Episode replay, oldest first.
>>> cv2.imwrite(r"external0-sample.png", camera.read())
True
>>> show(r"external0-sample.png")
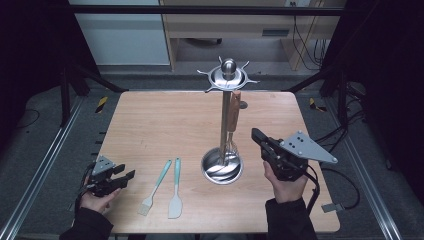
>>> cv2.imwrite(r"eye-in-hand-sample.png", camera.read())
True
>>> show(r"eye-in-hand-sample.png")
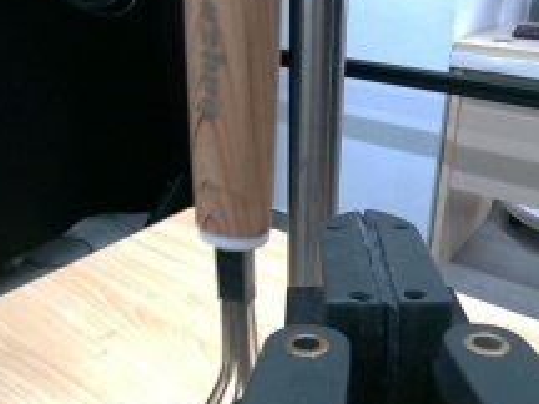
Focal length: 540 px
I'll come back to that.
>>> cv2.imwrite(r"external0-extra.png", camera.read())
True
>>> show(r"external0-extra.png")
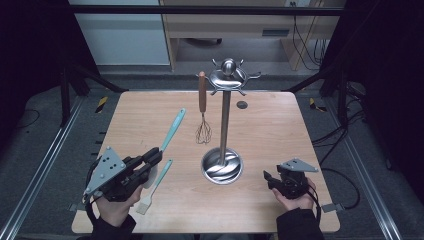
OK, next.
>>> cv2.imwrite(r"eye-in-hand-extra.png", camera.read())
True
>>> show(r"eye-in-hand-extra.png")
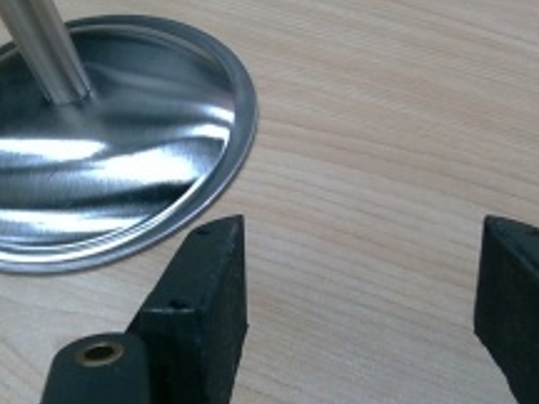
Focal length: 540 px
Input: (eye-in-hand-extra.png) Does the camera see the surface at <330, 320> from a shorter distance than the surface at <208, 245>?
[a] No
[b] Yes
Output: [a]
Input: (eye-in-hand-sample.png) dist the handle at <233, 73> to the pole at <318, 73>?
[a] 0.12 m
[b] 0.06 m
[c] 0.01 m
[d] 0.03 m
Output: [b]
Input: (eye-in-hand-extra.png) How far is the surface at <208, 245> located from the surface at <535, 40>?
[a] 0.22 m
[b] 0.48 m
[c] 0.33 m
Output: [a]
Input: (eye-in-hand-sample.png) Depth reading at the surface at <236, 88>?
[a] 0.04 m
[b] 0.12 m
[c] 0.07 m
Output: [b]
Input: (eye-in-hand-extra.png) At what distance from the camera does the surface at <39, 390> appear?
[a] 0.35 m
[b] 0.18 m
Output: [b]
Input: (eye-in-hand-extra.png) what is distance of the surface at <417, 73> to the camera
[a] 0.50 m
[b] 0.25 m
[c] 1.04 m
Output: [b]
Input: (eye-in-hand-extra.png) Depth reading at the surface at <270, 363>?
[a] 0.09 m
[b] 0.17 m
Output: [b]
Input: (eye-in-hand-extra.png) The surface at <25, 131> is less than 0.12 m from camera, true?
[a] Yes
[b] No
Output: [b]
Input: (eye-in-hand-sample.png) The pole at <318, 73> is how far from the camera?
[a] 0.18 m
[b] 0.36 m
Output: [a]
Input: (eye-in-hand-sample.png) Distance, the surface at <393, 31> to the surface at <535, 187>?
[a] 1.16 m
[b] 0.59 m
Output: [b]
